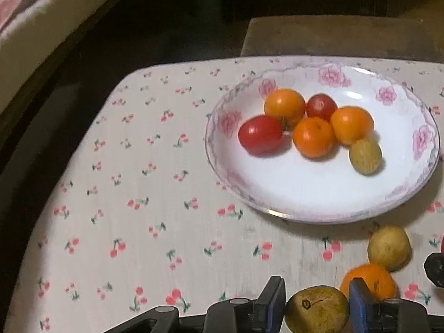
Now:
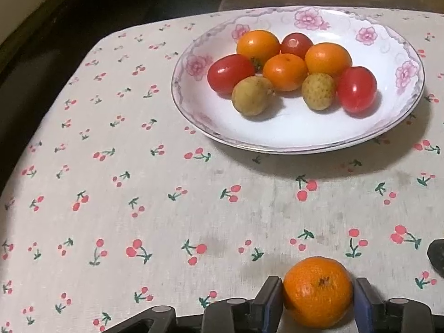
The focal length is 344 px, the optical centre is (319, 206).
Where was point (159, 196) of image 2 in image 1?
[195, 249]
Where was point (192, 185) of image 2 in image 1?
[226, 241]
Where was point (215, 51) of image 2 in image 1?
[244, 107]
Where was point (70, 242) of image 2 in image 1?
[108, 287]
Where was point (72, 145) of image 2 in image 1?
[105, 189]
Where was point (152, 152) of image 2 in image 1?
[186, 206]
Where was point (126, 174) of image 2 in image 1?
[162, 225]
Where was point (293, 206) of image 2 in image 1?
[319, 265]
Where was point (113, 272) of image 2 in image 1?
hidden
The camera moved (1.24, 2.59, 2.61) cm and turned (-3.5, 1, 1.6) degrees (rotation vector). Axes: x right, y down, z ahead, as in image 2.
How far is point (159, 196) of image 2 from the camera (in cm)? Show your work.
Match in image 1: (195, 249)
Lens distortion: too large to triangulate
Estimated depth: about 20.7 cm
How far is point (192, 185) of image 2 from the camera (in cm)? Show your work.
Match in image 1: (226, 241)
Lens distortion: too large to triangulate
Estimated depth: about 21.3 cm
